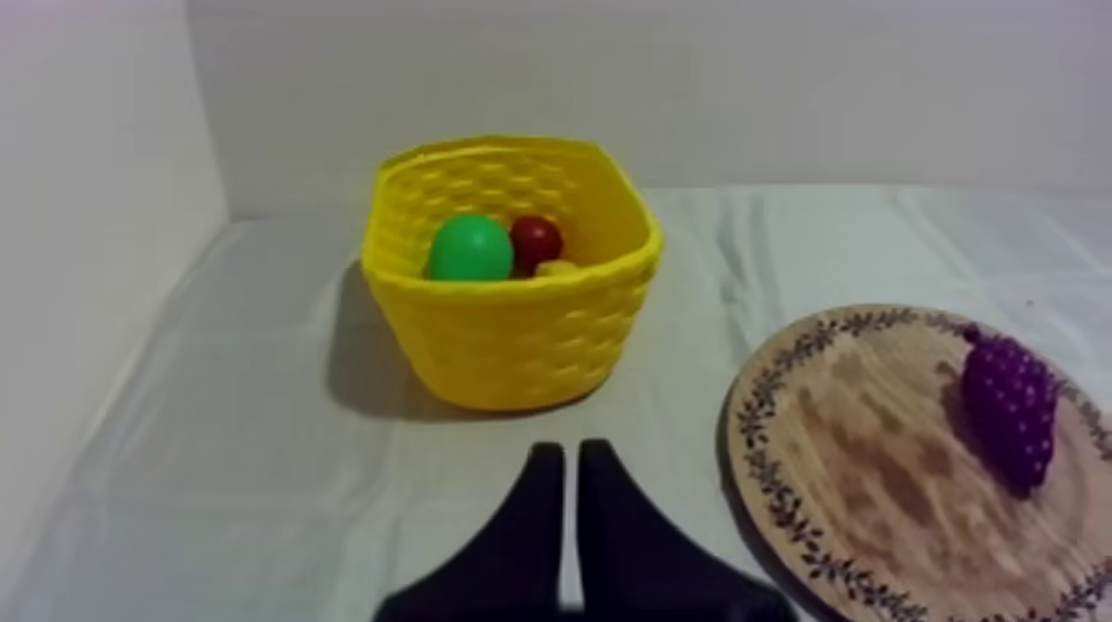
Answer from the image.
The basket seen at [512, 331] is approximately 7.2 inches in width.
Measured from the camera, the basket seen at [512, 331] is 15.3 inches away.
